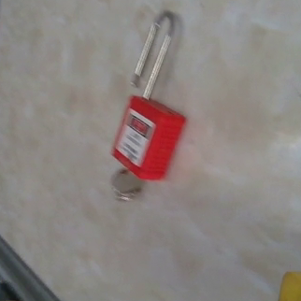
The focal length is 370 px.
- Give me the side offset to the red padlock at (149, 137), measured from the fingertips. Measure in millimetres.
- right by 12 millimetres
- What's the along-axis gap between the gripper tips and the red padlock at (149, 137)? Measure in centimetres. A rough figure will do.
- 14 centimetres
